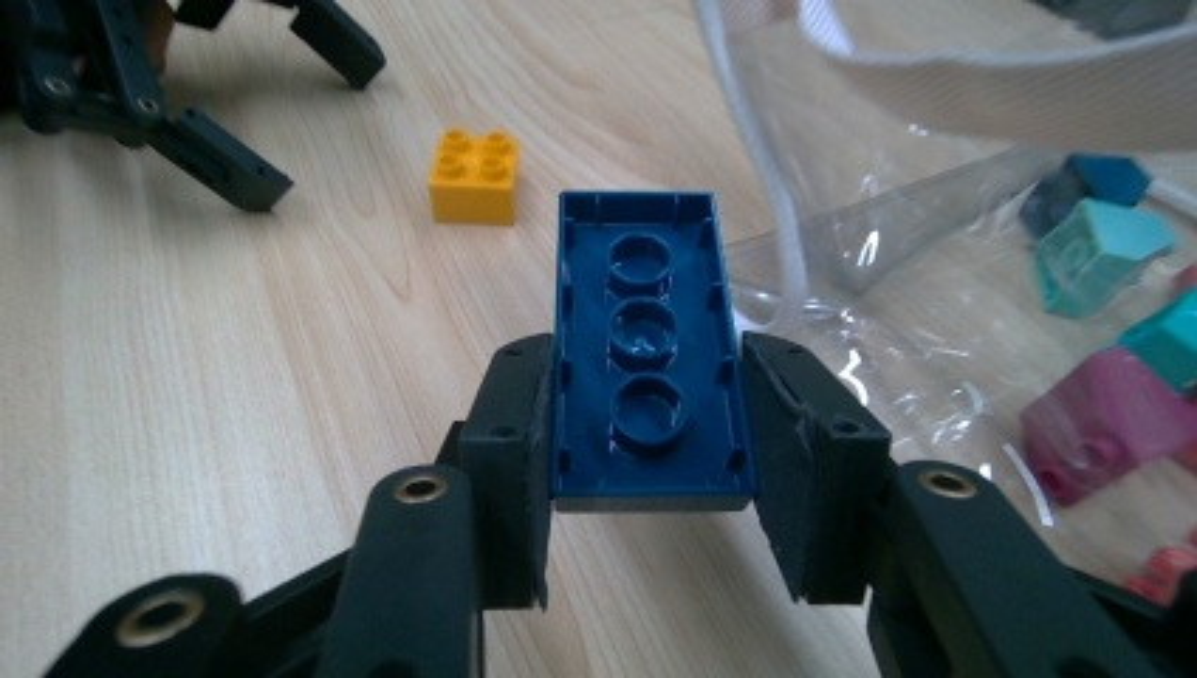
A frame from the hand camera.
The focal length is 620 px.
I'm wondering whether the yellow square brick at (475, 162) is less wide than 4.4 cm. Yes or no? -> yes
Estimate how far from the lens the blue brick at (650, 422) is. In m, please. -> approximately 0.093 m
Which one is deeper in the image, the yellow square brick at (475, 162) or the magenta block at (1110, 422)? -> the yellow square brick
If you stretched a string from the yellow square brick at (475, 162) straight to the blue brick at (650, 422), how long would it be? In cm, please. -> approximately 17.4 cm
